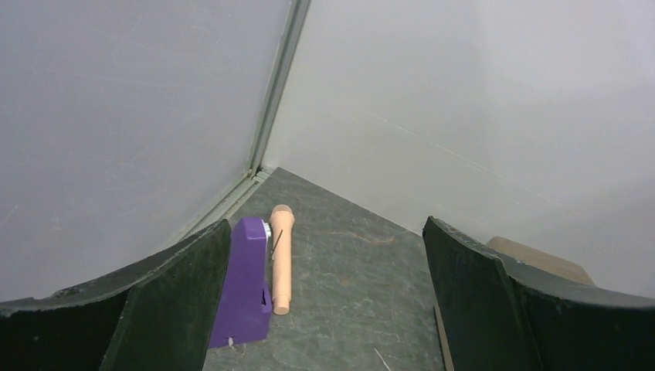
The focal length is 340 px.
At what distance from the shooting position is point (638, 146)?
0.648 metres

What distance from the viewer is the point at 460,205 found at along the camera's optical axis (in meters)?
0.802

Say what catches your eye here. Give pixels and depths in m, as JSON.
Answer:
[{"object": "beige rod", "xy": [281, 259], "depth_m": 0.595}, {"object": "purple block", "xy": [246, 283], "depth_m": 0.421}]

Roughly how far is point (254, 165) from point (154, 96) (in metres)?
0.470

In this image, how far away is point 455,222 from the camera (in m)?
0.819

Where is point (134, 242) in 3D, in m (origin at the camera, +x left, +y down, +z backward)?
(0.303, 0.084, -0.505)

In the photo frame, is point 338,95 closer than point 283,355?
No

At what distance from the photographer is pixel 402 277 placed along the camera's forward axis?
71.6 cm

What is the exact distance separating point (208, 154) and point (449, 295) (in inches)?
22.63

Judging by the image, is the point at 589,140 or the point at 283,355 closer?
the point at 283,355

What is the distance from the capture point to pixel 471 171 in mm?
756

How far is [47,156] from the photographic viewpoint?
30.0cm

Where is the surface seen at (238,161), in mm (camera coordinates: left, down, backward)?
(221, -59, -780)

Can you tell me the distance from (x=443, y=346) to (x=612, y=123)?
537 millimetres

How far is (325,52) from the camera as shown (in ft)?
2.353

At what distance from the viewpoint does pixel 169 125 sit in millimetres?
457

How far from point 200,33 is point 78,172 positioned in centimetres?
22.3

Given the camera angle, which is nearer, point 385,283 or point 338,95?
point 385,283
